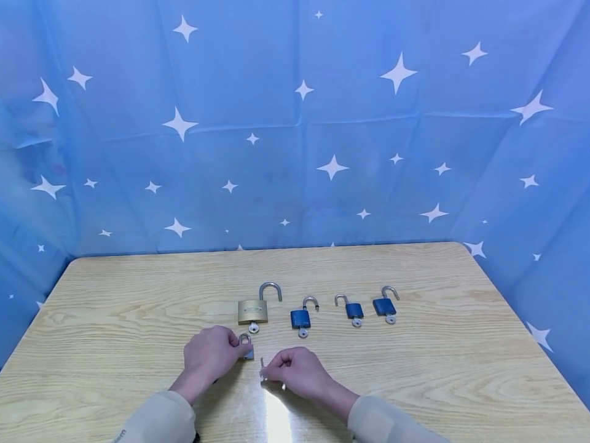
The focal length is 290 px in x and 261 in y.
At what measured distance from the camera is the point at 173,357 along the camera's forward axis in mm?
526

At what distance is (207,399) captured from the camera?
474mm

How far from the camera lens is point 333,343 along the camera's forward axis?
55.7 cm

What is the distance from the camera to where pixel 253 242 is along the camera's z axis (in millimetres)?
721

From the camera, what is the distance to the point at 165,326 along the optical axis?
0.568 metres

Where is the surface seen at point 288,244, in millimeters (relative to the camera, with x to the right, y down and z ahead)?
(-19, 65, 737)

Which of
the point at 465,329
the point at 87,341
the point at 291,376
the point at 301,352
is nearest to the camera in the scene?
the point at 291,376

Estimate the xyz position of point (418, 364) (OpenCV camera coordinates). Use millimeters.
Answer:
(219, 284, 536)

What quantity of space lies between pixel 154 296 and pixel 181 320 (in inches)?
3.83

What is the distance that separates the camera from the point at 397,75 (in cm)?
48.6

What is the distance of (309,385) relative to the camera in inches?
16.08

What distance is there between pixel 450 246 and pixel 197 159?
0.650 metres

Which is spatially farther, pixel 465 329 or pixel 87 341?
pixel 465 329

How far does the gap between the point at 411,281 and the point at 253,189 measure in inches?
16.65

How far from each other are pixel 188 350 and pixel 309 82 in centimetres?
51.8

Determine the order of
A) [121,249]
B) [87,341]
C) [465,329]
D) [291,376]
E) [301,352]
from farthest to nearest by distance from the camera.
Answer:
[121,249], [465,329], [87,341], [301,352], [291,376]

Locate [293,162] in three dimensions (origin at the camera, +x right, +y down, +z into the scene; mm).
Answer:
(-4, -130, 572)

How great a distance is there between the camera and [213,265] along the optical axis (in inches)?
27.32

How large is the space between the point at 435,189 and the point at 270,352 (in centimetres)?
51.1

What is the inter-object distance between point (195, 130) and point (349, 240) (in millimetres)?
458

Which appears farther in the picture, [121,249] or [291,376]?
[121,249]

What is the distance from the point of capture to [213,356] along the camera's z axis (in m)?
0.428

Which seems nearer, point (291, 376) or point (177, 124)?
point (291, 376)
